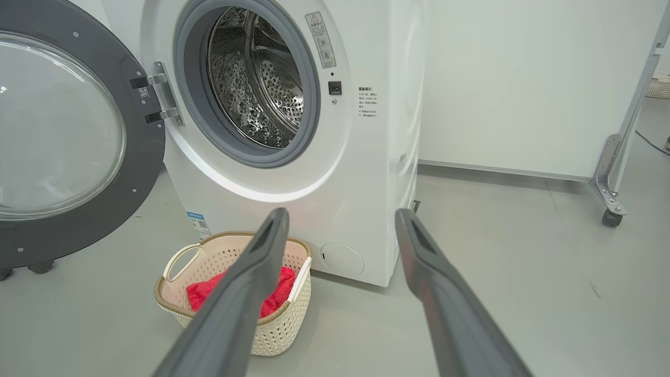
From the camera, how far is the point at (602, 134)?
Approx. 86.4 centimeters
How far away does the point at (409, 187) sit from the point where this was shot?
Approx. 82.0 centimeters
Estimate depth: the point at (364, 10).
Approx. 39.6 centimeters
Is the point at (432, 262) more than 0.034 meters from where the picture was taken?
Yes
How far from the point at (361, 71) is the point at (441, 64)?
Approx. 65.0 centimeters
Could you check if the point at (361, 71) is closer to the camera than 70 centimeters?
Yes
